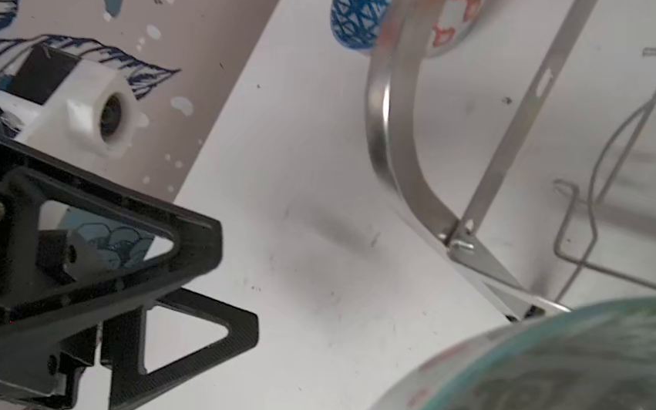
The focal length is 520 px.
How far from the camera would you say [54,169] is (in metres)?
0.158

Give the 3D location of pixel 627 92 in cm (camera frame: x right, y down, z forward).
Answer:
(14.6, -5.0, 27.8)

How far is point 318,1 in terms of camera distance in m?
0.523

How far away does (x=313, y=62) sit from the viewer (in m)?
0.486

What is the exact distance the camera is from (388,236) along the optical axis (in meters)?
0.338

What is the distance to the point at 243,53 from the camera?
0.639m

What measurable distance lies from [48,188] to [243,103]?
392 millimetres

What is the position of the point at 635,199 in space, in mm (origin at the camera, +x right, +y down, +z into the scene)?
(139, 0, 251)

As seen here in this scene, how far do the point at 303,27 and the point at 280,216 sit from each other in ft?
0.639

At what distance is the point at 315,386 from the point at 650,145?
0.216 m

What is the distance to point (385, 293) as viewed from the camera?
0.320 m

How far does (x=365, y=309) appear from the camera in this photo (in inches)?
12.75

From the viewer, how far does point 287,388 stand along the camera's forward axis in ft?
1.104

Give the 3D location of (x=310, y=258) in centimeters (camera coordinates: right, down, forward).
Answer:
(-1.4, 3.8, 37.7)

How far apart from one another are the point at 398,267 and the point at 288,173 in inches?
6.00

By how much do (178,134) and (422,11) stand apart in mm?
484

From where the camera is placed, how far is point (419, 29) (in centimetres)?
17.3
